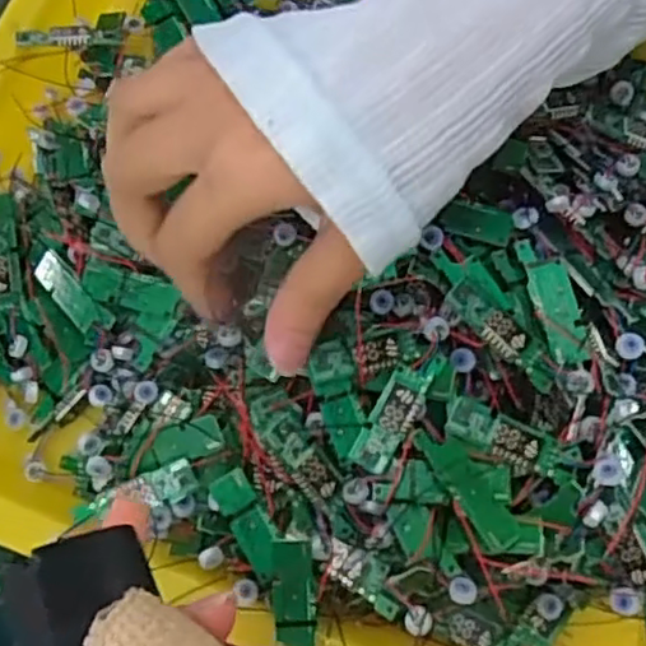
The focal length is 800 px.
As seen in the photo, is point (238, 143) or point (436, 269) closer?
point (238, 143)

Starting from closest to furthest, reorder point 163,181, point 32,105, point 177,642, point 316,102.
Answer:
point 177,642 → point 316,102 → point 163,181 → point 32,105

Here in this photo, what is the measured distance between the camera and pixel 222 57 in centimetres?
22.4

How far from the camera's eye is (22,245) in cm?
30.5

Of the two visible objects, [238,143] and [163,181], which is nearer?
[238,143]

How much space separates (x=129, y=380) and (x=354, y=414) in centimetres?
8.2

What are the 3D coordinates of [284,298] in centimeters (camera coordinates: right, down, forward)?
(-1.2, -0.8, 23.9)

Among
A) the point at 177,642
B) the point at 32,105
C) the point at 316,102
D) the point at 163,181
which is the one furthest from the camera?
the point at 32,105

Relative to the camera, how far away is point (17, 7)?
323 mm

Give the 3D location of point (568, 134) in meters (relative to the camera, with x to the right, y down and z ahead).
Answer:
(0.089, -0.069, 0.288)

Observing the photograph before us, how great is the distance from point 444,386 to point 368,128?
97 millimetres

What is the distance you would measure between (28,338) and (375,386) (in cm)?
13.2

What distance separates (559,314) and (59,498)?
0.18m

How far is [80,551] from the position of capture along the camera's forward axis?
0.17 meters

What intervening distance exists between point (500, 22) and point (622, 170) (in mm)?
103

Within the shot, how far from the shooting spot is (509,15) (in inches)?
8.09

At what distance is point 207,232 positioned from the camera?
22.6 centimetres

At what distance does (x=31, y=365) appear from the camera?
29.9 cm

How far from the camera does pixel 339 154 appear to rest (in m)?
0.20

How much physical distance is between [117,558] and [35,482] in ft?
0.43

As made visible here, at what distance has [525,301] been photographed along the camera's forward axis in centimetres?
26.3

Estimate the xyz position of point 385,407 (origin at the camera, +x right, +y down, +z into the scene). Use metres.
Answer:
(0.019, 0.026, 0.254)

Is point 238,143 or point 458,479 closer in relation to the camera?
point 238,143
